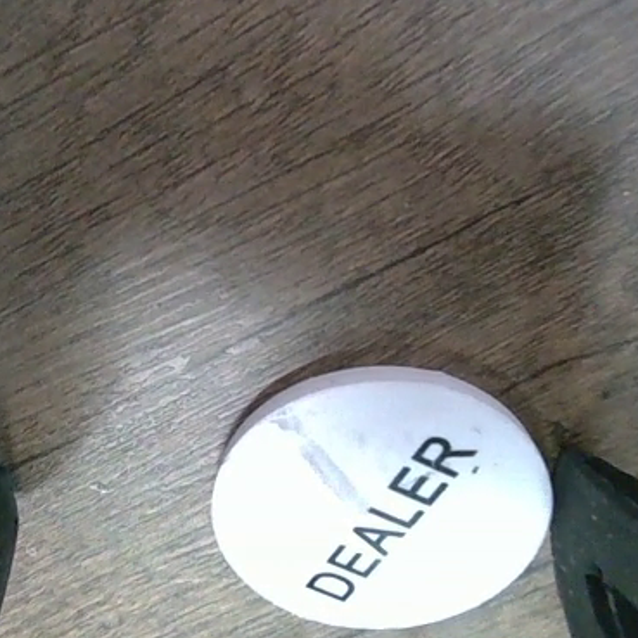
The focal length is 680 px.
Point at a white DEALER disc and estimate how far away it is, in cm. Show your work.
Position in the image: (382, 498)
Opposite edges: (213, 497), (550, 497)
Size in the image = 550 − 213 = 337 px
Real size ≈ 4.6 cm
Distance = focal length × real size / size in the image = 680 × 4.6 / 337 = 9.3 cm
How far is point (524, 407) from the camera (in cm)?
9.0
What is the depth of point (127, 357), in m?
0.089
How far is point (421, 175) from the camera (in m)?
0.076
